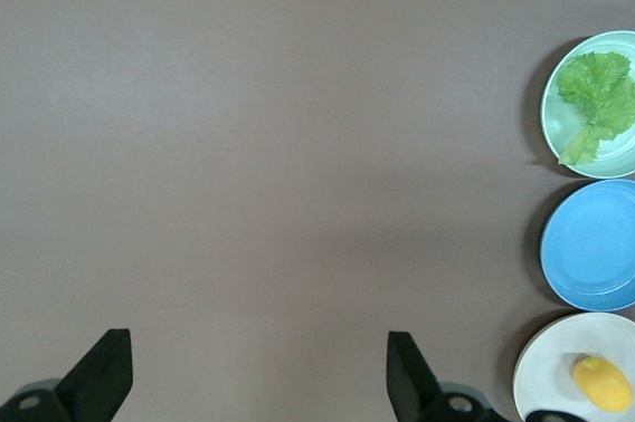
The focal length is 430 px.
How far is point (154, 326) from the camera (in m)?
0.641
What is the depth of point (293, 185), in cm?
61.3
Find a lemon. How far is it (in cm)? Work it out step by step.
Position in the image: (603, 383)
Opposite edges: (588, 399), (618, 369)
Span in the image = √((618 - 588)² + (399 - 369)²) = 42 px
Real span ≈ 6.0 cm
Depth = focal length × real span / span in the image = 430 × 6.0 / 42 = 61.4 cm
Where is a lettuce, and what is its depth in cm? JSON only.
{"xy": [597, 93], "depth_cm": 58.0}
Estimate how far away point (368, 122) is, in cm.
60.3
